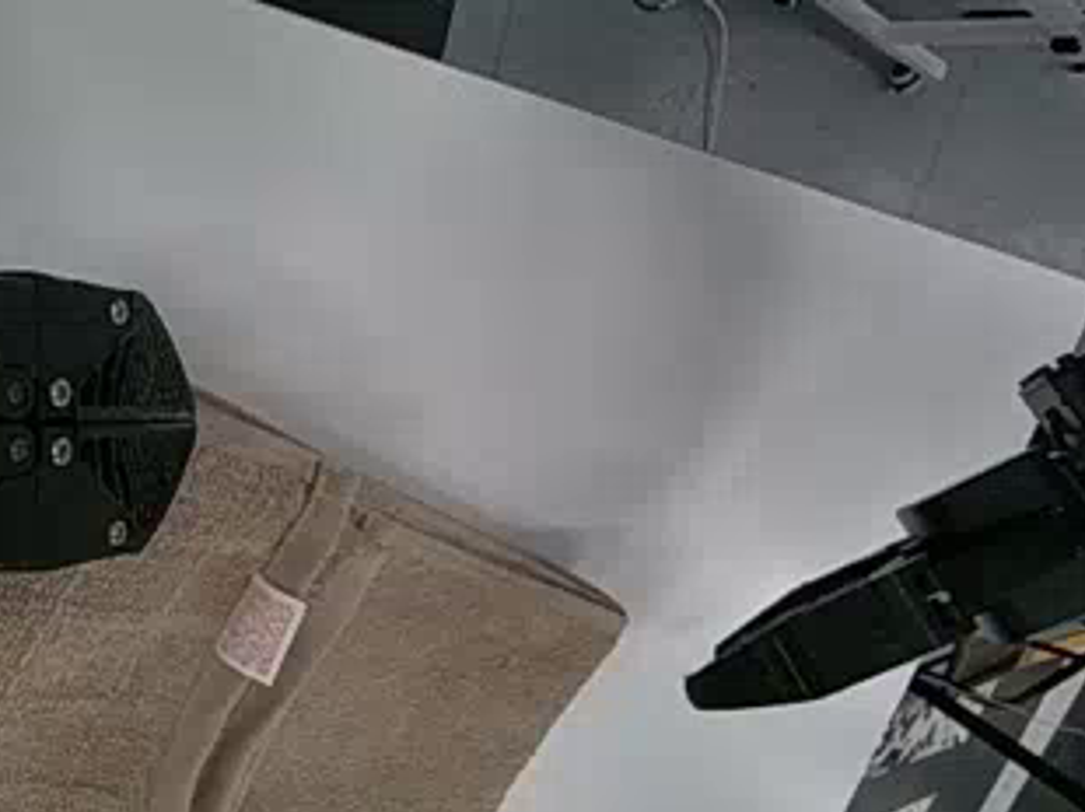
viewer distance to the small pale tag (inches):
10
